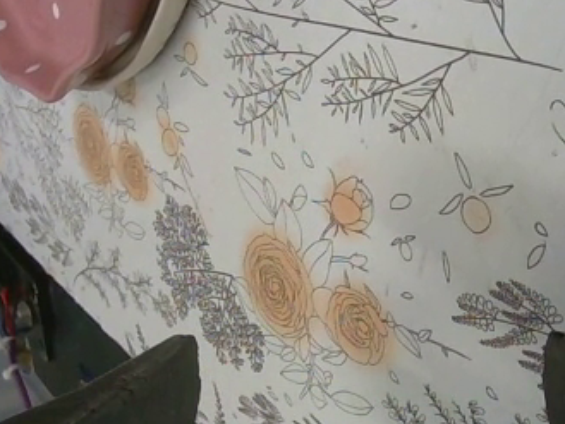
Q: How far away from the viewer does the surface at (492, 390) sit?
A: 170 mm
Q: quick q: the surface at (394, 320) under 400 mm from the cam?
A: yes
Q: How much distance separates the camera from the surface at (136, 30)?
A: 236 mm
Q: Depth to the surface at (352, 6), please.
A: 181 mm
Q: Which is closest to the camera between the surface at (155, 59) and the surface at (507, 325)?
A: the surface at (507, 325)
